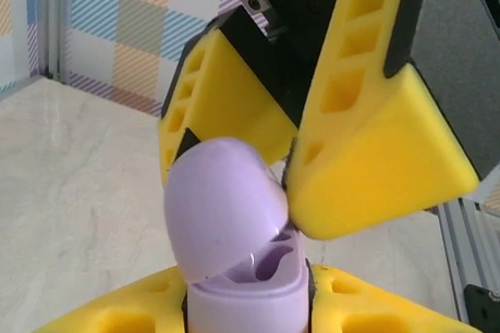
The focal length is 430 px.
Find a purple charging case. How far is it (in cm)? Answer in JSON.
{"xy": [241, 320], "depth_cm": 6.2}
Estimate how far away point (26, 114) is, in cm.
65.0
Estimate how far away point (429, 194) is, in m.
0.091
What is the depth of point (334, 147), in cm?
8.6
